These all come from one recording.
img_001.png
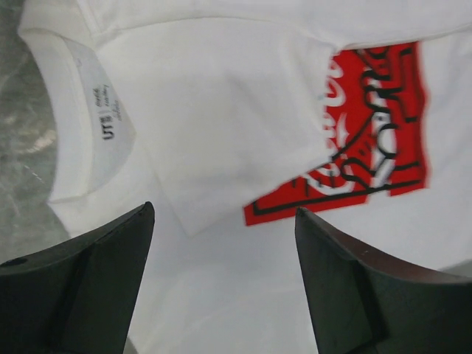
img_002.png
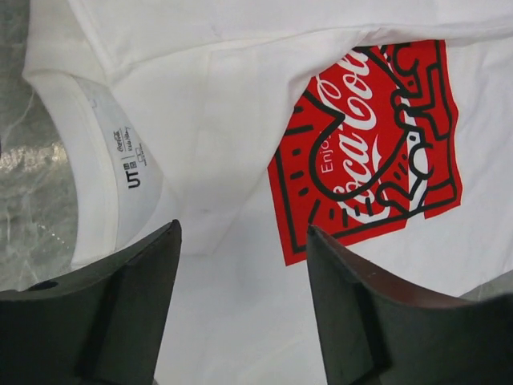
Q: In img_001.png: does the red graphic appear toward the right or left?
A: right
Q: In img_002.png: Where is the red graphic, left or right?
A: right
